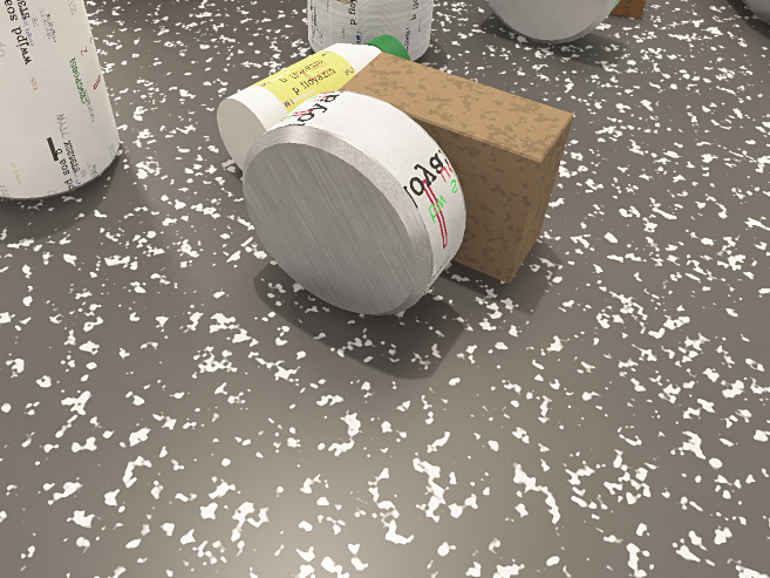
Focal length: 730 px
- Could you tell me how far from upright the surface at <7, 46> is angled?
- 0 deg.
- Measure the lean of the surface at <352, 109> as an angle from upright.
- 87 deg.
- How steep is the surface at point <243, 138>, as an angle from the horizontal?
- 90 deg.
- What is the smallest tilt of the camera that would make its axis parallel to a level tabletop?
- 48 deg.
